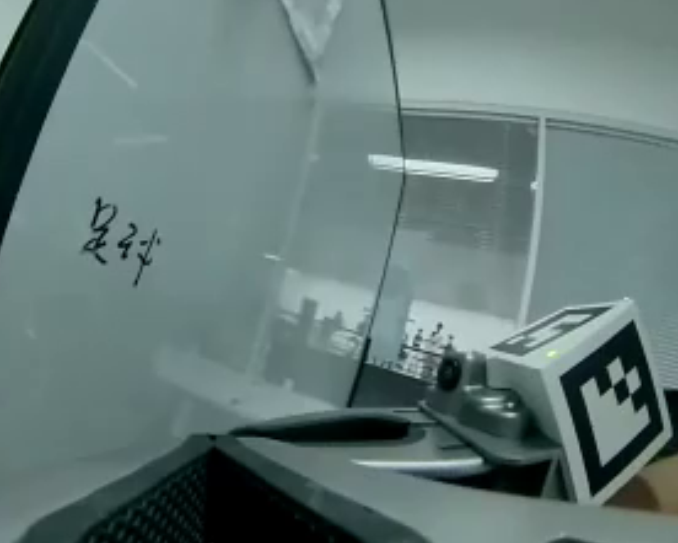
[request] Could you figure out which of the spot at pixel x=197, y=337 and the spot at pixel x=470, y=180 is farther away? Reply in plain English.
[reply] That's the spot at pixel x=470, y=180.
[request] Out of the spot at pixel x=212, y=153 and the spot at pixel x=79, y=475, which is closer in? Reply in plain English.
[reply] The spot at pixel x=79, y=475 is closest.
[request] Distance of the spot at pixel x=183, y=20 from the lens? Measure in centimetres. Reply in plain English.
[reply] I'd say 15.0 cm.
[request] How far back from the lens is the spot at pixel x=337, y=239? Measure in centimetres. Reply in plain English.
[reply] Estimated at 54.6 cm.
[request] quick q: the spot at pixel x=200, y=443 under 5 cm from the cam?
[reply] Nope
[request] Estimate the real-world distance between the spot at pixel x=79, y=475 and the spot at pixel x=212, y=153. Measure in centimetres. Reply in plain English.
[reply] 18.1 cm or so.
